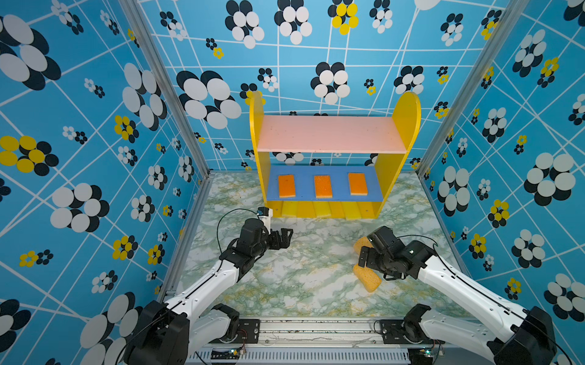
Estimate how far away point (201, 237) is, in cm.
98.6
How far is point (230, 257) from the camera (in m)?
0.613
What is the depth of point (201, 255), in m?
0.946
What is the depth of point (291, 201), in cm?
106.0
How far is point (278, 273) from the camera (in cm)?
88.6
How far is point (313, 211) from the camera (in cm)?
104.2
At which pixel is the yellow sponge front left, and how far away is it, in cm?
(289, 209), 104.6 cm
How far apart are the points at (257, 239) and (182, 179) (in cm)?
61.5
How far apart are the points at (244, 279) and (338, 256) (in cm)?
38.5
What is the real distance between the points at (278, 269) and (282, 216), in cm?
23.8
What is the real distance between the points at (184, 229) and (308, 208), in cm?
59.9
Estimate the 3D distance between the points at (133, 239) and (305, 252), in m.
0.616
